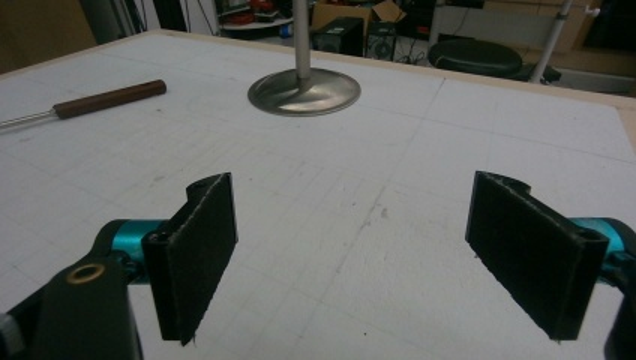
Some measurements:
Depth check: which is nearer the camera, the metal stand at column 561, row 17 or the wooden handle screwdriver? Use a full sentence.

Comparing the metal stand at column 561, row 17 and the wooden handle screwdriver, the smaller distance from the camera belongs to the wooden handle screwdriver.

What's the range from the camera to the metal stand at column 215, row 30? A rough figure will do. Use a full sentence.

The depth at the metal stand at column 215, row 30 is 2691mm.

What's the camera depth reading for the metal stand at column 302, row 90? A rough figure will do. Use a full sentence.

The z-distance from the camera to the metal stand at column 302, row 90 is 412mm.

